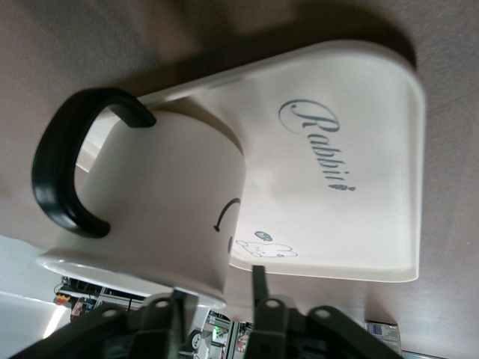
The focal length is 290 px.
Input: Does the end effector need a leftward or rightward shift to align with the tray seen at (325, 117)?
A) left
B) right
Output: B
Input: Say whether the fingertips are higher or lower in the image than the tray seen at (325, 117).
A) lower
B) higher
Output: A
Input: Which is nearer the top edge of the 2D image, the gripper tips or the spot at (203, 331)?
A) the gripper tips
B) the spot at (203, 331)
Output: A
